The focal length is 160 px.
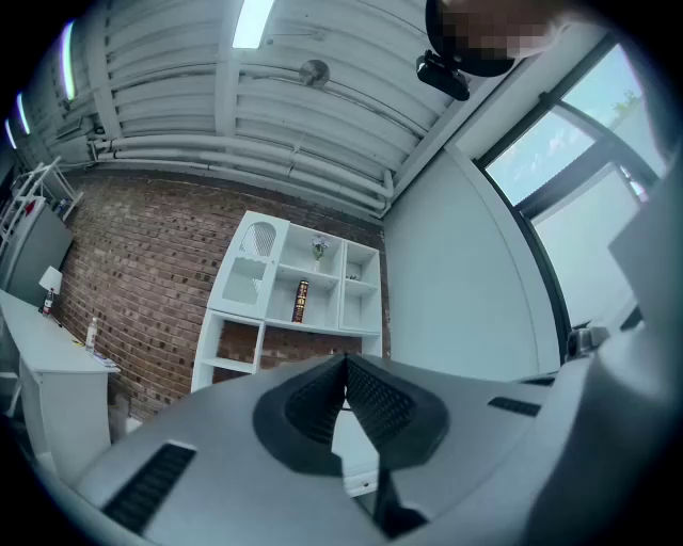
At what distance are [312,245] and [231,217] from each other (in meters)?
0.80

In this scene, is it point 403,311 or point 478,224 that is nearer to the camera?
point 478,224

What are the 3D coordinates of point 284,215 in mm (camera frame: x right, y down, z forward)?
(-548, -542, 1425)

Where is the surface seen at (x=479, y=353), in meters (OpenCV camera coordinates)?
(0.733, 0.431, 0.653)

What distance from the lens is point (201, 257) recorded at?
0.99 m

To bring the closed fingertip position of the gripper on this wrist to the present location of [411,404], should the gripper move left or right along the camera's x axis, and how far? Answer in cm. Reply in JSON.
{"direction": "right", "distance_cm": 2.1}

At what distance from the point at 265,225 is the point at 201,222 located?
73.4 centimetres

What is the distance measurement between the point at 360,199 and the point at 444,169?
0.83m

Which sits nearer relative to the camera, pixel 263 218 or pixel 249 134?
pixel 263 218

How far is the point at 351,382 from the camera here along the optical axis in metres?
0.10

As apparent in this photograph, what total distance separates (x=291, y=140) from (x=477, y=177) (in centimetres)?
166.0

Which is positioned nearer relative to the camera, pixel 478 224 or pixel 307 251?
pixel 478 224

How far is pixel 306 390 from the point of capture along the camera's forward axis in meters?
0.07

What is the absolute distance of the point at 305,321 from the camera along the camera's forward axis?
105.6 centimetres

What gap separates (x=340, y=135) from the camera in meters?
1.31

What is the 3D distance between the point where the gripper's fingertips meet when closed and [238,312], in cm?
79.4

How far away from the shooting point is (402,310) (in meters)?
1.30

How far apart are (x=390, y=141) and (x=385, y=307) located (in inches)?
64.72

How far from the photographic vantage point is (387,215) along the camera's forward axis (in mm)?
1855

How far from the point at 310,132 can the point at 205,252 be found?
1.45m

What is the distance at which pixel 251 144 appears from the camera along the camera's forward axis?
104.0 cm

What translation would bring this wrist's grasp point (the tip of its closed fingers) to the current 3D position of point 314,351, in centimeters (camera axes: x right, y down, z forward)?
(-20.5, 49.6, 94.3)

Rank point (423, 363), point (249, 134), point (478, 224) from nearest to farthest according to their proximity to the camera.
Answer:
point (478, 224) < point (423, 363) < point (249, 134)

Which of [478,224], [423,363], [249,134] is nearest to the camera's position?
[478,224]

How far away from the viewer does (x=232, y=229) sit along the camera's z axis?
1.17 meters

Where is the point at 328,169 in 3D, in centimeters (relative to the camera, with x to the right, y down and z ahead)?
(-12.4, -90.9, 125.6)

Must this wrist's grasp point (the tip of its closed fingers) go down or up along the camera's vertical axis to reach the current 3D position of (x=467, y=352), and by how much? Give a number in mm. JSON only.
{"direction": "down", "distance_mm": 394}
